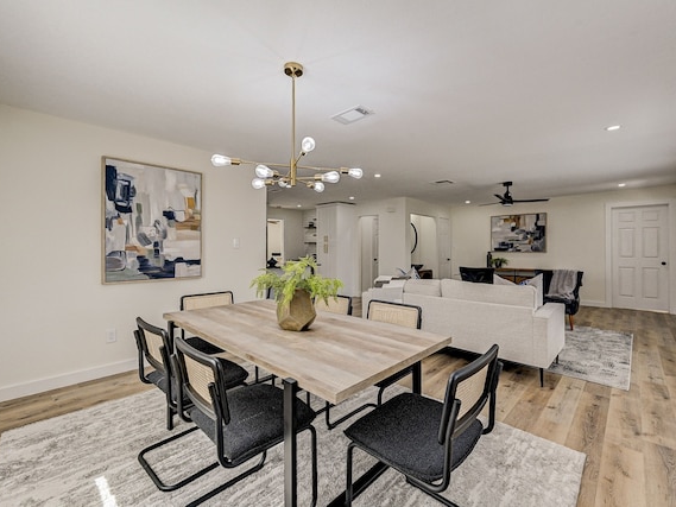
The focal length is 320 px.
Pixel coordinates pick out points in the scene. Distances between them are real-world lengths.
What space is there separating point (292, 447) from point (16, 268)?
2.91 metres

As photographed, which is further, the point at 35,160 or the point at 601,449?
the point at 35,160

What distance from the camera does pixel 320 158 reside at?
4.05 metres

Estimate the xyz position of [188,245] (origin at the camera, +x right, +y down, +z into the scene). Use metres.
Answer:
(-1.64, -0.09, 3.66)

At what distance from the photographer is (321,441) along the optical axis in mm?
2043

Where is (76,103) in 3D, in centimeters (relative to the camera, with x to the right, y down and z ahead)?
(-203, -117, 264)

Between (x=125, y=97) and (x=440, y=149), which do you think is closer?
(x=125, y=97)

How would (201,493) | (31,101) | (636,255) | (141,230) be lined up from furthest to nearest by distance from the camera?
1. (636,255)
2. (141,230)
3. (31,101)
4. (201,493)

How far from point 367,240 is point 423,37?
273 inches

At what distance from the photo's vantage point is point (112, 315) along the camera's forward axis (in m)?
3.24

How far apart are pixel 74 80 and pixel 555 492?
375 centimetres

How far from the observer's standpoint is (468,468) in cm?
176

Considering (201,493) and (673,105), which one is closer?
(201,493)

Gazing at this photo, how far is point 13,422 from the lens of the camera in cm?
239

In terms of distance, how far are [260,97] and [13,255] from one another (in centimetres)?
238

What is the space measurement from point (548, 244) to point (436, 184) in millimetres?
3298

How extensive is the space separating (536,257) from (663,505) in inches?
252

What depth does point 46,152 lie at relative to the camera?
2.89 meters

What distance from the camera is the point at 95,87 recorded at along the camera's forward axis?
7.70ft

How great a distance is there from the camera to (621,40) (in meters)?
1.67

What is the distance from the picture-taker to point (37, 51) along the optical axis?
1928 millimetres

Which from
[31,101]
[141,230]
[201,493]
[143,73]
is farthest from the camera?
[141,230]

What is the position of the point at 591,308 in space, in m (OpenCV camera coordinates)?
(4.96, 1.07, 6.12)
